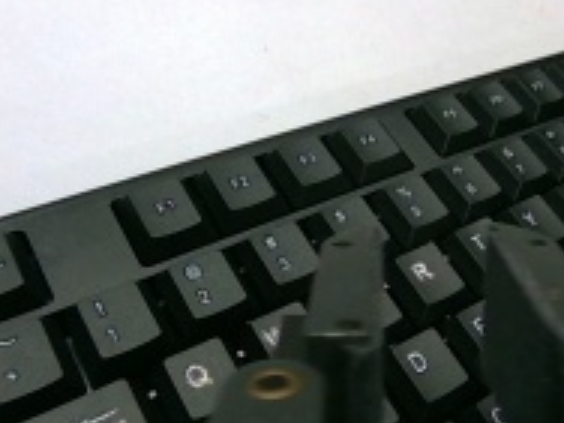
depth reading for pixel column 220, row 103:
209 mm
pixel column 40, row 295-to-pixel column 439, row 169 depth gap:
29 mm
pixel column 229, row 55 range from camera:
224 mm
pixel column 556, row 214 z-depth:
173 mm
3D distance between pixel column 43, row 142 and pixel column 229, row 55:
67 mm
